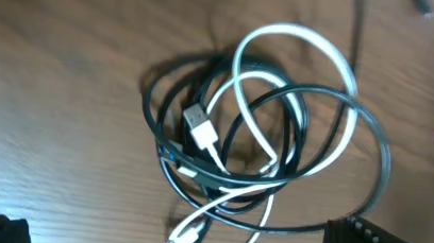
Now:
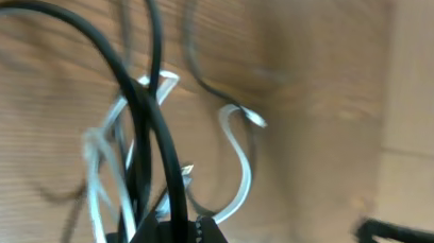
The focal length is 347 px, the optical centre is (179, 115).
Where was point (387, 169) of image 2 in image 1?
out of view
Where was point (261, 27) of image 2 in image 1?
out of view
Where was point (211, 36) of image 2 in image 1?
[397, 95]
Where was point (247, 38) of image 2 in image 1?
out of view
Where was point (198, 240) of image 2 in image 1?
on the gripper
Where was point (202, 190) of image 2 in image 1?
out of view
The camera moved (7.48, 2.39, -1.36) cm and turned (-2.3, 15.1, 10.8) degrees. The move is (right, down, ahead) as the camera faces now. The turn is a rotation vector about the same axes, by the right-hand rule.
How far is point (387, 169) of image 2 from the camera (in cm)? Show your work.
In image 1: out of view, so can't triangulate
Depth by eye: about 80.5 cm
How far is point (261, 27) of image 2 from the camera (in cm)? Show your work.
In image 1: out of view, so can't triangulate
Depth by eye: about 45.1 cm
